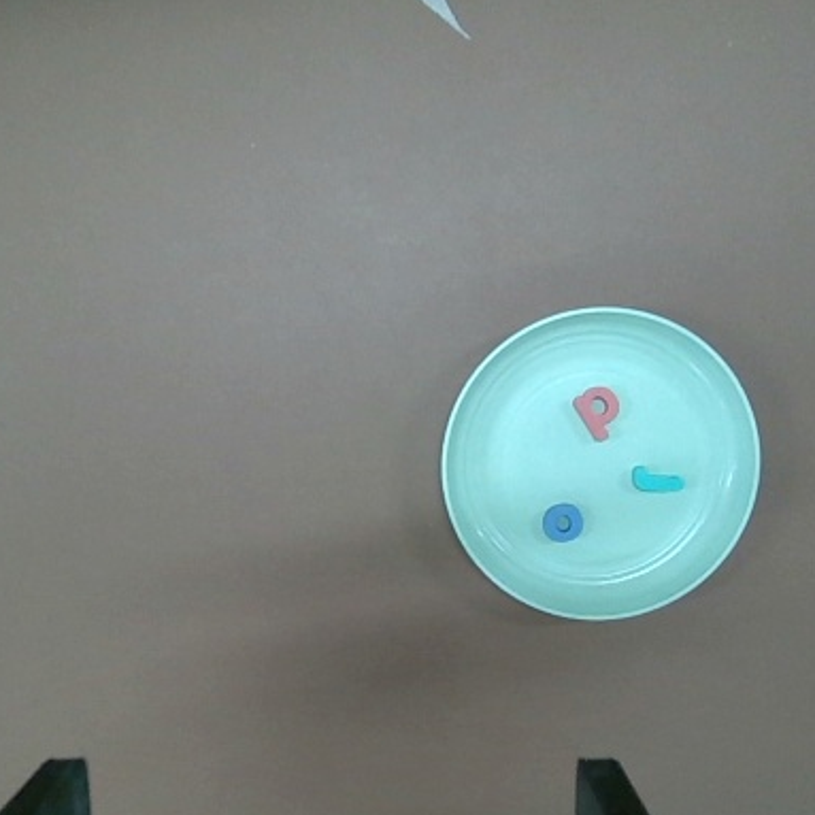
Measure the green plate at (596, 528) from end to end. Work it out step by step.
Physical size: about 19.5 cm
Opposite edges: (443, 463), (758, 463)
Size in the image = 758 - 443 = 315 px
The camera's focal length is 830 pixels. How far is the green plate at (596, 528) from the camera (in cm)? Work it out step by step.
Depth = focal length * physical size / size in the image = 830 * 19.5 / 315 = 51.4 cm
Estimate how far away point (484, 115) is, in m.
0.513
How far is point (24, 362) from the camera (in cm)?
54.8
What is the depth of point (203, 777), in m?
0.580
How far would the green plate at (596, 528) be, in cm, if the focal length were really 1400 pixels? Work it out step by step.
Depth = focal length * physical size / size in the image = 1400 * 19.5 / 315 = 86.7 cm
